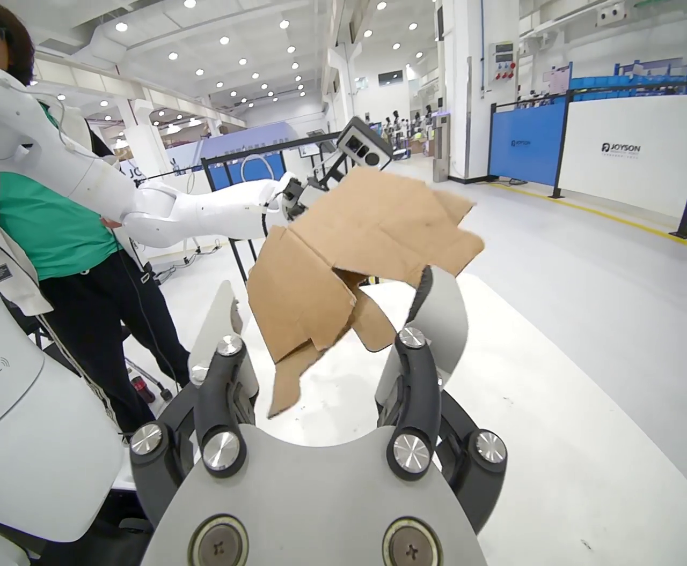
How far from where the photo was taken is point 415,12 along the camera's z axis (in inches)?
169.57

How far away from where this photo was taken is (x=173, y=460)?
6.8 centimetres

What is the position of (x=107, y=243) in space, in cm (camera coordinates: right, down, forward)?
(-64.0, -12.8, 78.6)

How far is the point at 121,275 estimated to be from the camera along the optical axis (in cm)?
84.2

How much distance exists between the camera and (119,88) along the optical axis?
4.201 m

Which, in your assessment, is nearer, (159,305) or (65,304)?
(65,304)

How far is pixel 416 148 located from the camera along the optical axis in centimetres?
524.0

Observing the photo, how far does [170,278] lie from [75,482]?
302.9 cm

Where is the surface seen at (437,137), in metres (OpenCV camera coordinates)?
(2.017, -2.512, 4.179)

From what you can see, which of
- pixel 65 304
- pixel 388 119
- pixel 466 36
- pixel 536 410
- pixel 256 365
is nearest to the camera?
pixel 536 410

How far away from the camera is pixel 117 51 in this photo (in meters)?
3.765

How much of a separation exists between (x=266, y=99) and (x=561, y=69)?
203.28 inches

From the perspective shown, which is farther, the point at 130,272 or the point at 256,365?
the point at 130,272

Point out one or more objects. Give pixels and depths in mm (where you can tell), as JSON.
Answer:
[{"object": "blue panel", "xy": [527, 142], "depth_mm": 3085}, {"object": "white wall panel", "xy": [626, 162]}]

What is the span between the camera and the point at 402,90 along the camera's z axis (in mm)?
5104

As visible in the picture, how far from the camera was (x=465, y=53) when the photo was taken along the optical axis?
3.195m

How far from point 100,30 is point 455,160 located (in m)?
5.702

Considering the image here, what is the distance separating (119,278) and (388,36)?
6.633m
